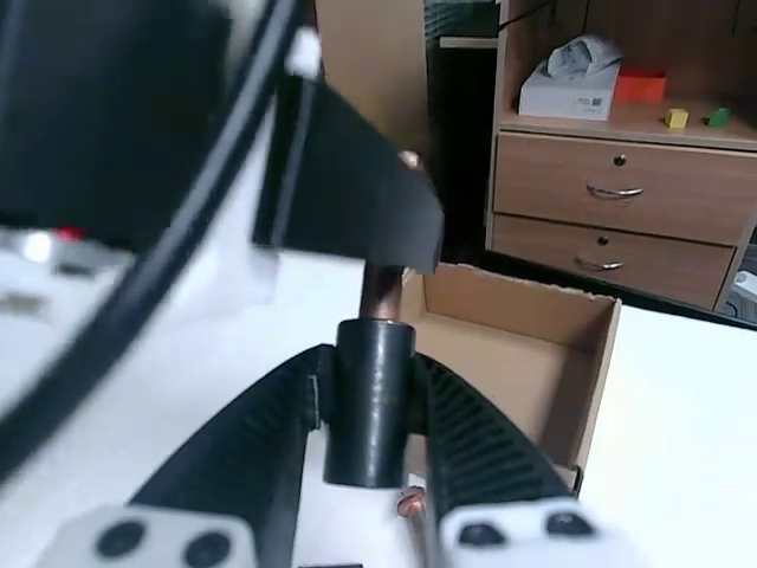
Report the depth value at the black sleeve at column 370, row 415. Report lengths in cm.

about 12.5cm

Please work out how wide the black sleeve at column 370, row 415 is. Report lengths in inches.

about 0.7in

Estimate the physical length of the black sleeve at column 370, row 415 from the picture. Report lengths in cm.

about 3.9cm

